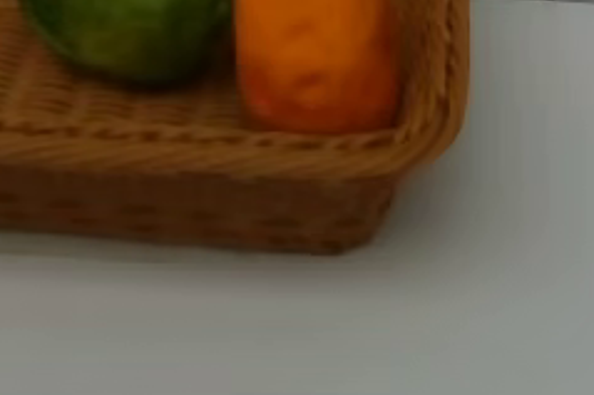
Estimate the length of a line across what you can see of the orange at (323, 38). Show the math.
True span ≈ 5.7 cm
Edges: (237, 38), (396, 38)
Span in the image = 396 - 237 = 159 px
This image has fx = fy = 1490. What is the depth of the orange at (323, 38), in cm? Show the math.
Depth = focal length * true span / span in the image = 1490 * 5.7 / 159 = 53.4 cm
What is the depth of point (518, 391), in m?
0.510
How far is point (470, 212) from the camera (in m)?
0.571
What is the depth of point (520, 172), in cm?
58.9
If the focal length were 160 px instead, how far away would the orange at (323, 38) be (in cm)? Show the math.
Depth = focal length * true span / span in the image = 160 * 5.7 / 159 = 5.7 cm
